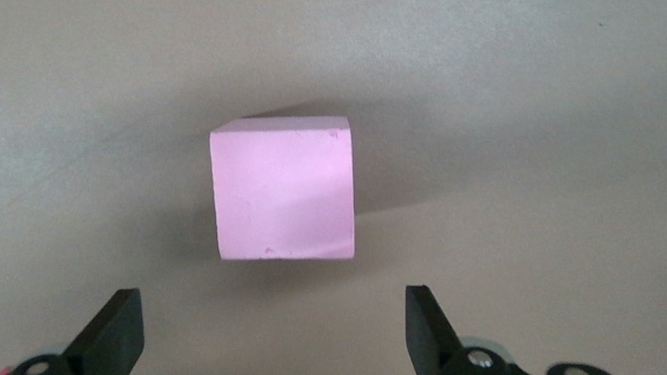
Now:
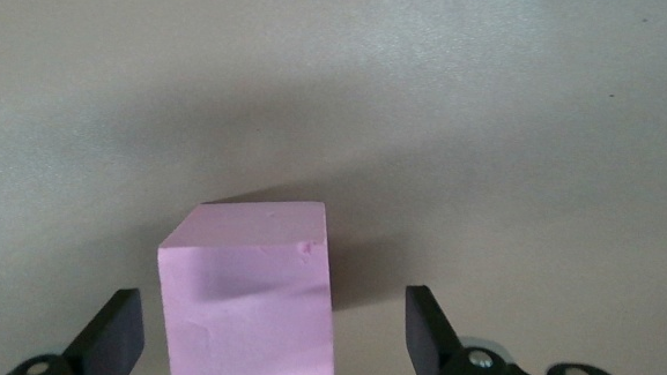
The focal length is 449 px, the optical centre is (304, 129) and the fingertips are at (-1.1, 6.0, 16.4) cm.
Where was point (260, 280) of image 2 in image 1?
[294, 162]
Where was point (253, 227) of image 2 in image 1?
[288, 125]
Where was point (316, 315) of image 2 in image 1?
[340, 192]
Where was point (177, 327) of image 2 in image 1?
[224, 200]
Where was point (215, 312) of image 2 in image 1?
[256, 188]
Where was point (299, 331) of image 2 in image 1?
[326, 206]
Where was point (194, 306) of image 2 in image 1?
[239, 182]
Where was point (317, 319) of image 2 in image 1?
[341, 194]
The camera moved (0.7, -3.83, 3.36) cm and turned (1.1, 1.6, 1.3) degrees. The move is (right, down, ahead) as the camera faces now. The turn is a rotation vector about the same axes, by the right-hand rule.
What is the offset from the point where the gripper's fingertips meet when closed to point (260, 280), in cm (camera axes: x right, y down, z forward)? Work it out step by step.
Same point in image 1: (294, 162)
Lens distortion: small
Without the rotation = (294, 162) rotated by (-1.1, -1.6, -1.3) degrees = (282, 171)
Disparity in y = 171 − 280 = -109 px
Pixels from centre = 171 − 129 = 42 px
Depth = (focal length × move down − pixels from centre × move ahead) / disparity = (449 × (-3.83) − 42 × 3.36) / (-109) = (-1719.67 − 141.12) / (-109) = -1860.79 / (-109) = 17.1 cm
Right of the camera = (x − centre x) × depth / focal length = (260 − 304) × 17.1 / 449 = -1.7 cm
Down from the camera = (y − centre y) × depth / focal length = (280 − 129) × 17.1 / 449 = 5.8 cm
Offset = (right, down, depth) − fingertips = (-1.7, 5.8, 17.1) − (-1.1, 6.0, 16.4) = (-0.6, -0.2, 0.7) cm
Between the fingers? maybe
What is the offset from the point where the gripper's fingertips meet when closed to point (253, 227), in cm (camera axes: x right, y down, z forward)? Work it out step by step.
Same point in image 1: (288, 125)
Lens distortion: small
Without the rotation = (288, 125) rotated by (-1.1, -1.6, -1.3) degrees = (275, 134)
Disparity in y = 134 − 227 = -93 px
Pixels from centre = 134 − 129 = 5 px
Depth = (focal length × move down − pixels from centre × move ahead) / disparity = (449 × (-3.83) − 5 × 3.36) / (-93) = (-1719.67 − 16.8) / (-93) = -1736.47 / (-93) = 18.7 cm
Right of the camera = (x − centre x) × depth / focal length = (253 − 304) × 18.7 / 449 = -2.1 cm
Down from the camera = (y − centre y) × depth / focal length = (227 − 129) × 18.7 / 449 = 4.1 cm
Offset = (right, down, depth) − fingertips = (-2.1, 4.1, 18.7) − (-1.1, 6.0, 16.4) = (-1.0, -1.9, 2.3) cm
Between the fingers? no
